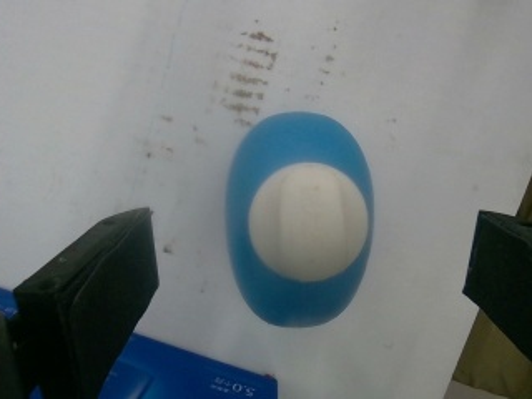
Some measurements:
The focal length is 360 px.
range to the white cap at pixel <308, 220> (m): 0.090
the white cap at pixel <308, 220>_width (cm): 3.2
